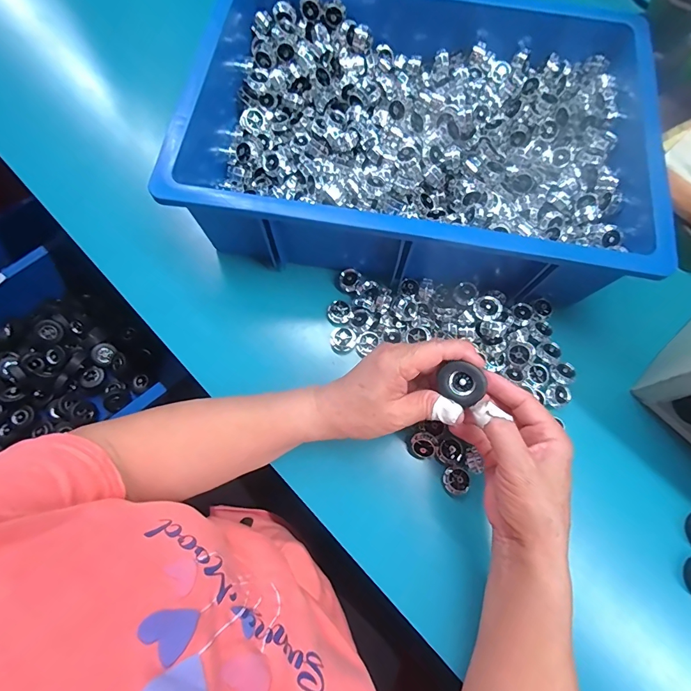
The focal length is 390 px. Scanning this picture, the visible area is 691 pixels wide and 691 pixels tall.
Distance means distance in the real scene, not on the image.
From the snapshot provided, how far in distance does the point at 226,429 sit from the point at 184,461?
0.144ft

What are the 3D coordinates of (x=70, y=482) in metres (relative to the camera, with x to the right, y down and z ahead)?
(-0.186, 0.093, 0.265)

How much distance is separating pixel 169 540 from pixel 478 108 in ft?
1.687

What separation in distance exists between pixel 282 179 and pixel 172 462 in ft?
0.989

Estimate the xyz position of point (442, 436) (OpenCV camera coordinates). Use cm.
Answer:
(9.2, 8.6, 36.1)

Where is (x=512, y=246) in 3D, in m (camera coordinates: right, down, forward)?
(0.144, -0.084, 0.331)

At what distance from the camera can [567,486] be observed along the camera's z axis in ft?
0.878

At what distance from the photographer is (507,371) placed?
385 mm

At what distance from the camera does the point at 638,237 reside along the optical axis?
1.189 feet

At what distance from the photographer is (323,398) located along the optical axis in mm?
322

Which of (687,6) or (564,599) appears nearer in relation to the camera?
(564,599)

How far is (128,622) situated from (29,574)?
0.172 ft

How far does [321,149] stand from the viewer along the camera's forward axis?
0.433m

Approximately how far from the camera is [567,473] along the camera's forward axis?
27.3cm

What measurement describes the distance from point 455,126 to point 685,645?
20.49 inches

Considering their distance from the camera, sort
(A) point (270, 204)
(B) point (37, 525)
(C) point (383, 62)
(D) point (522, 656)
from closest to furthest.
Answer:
(B) point (37, 525)
(D) point (522, 656)
(A) point (270, 204)
(C) point (383, 62)

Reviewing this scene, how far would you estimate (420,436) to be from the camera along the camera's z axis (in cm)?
35.5

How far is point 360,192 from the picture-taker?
389 mm

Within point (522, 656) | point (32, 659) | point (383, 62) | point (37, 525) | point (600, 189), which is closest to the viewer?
point (32, 659)

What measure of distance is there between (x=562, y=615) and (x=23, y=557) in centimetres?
32.2

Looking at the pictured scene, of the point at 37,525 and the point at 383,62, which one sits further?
the point at 383,62

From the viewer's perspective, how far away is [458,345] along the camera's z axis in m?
0.300

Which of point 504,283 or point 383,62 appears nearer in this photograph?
point 504,283
